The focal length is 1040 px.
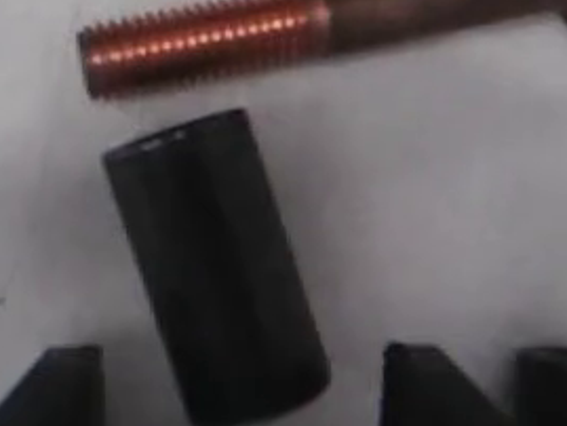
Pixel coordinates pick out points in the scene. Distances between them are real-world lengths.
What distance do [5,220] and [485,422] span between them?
0.064 meters

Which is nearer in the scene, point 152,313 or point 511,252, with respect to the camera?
point 152,313

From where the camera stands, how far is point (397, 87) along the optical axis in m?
0.143

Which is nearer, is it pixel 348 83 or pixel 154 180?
pixel 154 180

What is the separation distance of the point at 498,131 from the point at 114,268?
5.7 cm

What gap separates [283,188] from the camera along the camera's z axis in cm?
13.9

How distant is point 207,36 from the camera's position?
0.419ft

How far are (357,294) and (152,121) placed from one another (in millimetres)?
36

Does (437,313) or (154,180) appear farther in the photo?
(437,313)

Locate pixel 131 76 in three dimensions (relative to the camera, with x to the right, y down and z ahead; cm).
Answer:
(-1.9, -1.7, 12.7)

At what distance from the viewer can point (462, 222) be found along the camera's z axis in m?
0.146

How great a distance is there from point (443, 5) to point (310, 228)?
1.34 inches

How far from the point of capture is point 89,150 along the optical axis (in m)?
0.131

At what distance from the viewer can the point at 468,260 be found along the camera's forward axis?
0.147 meters

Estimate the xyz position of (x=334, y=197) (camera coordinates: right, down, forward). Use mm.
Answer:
(7, -2, 141)

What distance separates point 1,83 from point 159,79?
0.78 inches

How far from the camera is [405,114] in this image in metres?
0.143

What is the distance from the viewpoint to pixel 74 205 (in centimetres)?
13.1

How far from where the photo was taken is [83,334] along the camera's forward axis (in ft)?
0.433

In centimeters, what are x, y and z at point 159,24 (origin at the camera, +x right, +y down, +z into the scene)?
(-1.6, -2.4, 12.8)
